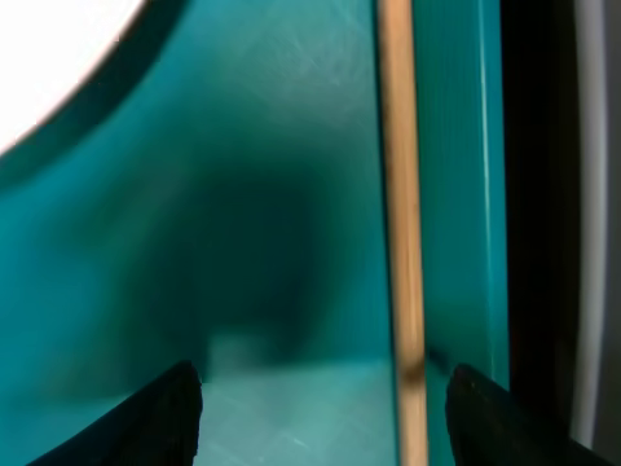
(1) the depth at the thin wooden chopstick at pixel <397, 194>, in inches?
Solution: The thin wooden chopstick at pixel <397, 194> sits about 3.9 inches away.
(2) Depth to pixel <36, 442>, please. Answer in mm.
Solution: Estimated at 104 millimetres.
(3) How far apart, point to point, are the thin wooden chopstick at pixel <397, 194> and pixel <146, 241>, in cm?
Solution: My estimate is 6.0 centimetres.
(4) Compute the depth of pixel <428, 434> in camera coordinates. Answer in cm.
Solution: Somewhere near 10.9 centimetres.
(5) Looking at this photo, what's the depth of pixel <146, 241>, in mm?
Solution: Its depth is about 99 millimetres.
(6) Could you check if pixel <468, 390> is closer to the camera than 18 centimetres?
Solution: yes
